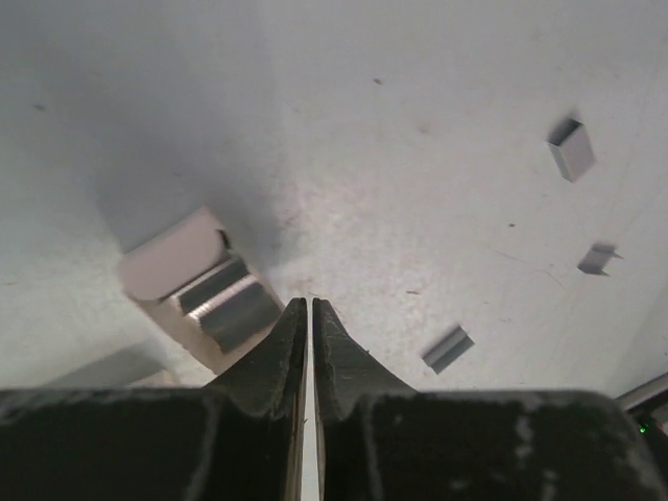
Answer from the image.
Prompt: In this picture, how far from the camera is point x=562, y=325 (mm)?
Response: 287mm

Prompt: Checking: how far is point x=569, y=299 from my camera right now (mm)?
Response: 271mm

Prompt: Which sits in front relative to the camera, point x=348, y=73 or point x=580, y=149?
Response: point x=348, y=73

Prompt: distance camera point x=195, y=68
(Unit: mm)
Response: 109mm

Prompt: I'd like the distance from the camera to point x=265, y=128. (Unit: mm)
Response: 126mm

Prompt: how far away is point x=348, y=73 from point x=562, y=325
(Unit: mm)
Response: 233mm

Prompt: Could you estimate how far point x=17, y=350 is from the camera (mm)?
Response: 130mm

